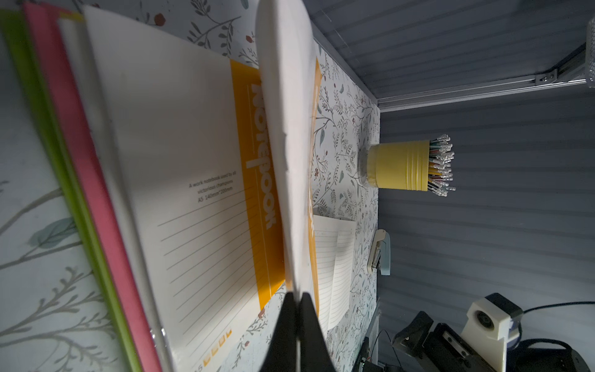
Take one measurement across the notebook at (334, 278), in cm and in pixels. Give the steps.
True size ≈ 22.5 cm
Edges: (334, 218), (334, 326)
Size in pixels = 326 - 218 = 108 px
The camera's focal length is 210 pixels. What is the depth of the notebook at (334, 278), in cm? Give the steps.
Depth = focal length * true size / size in pixels = 210 * 22.5 / 108 = 43.8 cm
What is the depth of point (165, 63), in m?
0.11
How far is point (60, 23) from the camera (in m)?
0.08
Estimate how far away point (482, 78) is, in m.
0.59
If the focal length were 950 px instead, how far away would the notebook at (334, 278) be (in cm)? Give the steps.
Depth = focal length * true size / size in pixels = 950 * 22.5 / 108 = 197.9 cm
